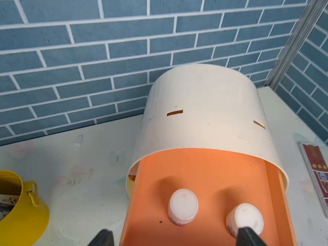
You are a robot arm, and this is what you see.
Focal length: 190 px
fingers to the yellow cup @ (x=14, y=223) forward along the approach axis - 13.6 centimetres
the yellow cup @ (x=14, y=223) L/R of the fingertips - Left
